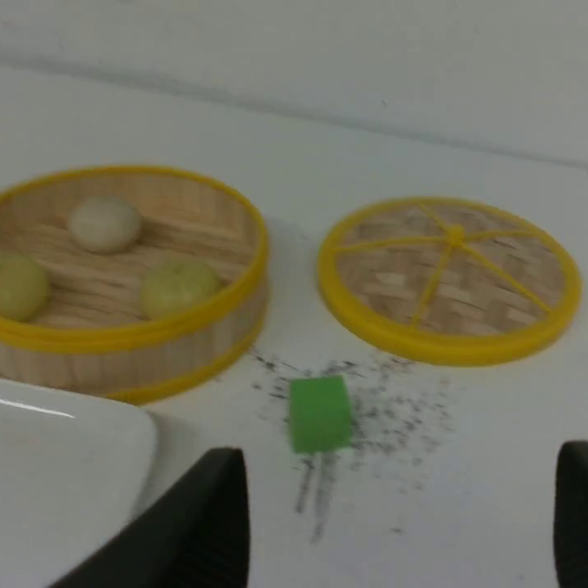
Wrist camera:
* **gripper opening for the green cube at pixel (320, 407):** 4 cm
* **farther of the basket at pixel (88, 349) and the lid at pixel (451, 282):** The lid
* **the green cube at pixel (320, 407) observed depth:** 46 cm
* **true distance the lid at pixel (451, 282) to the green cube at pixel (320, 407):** 17 cm
